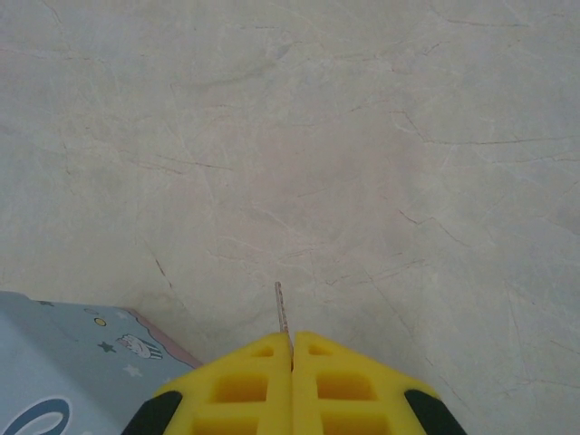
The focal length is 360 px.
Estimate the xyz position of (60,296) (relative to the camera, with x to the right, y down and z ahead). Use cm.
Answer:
(-12.0, 4.1, 18.8)

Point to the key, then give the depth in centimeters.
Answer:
[278,308], 15.9 centimeters

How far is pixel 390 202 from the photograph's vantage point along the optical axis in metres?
0.16

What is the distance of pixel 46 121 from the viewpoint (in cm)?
22.8

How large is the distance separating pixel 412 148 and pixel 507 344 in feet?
0.30

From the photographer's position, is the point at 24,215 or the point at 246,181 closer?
the point at 246,181

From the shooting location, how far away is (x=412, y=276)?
0.492ft

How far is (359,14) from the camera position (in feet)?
0.64

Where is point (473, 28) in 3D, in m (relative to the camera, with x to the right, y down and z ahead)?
(0.094, -0.095, 0.177)

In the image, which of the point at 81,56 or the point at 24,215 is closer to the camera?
the point at 24,215

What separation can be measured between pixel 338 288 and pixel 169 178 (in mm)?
107

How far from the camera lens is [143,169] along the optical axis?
0.20 m

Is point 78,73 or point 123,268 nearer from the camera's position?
point 123,268

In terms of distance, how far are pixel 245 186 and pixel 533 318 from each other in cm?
13.6

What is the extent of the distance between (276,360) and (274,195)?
0.11 meters

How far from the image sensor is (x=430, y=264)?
150 mm

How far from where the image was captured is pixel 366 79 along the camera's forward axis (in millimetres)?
182

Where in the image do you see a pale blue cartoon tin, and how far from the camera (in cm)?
(64, 362), 9.4 cm

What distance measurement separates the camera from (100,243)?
0.19 m
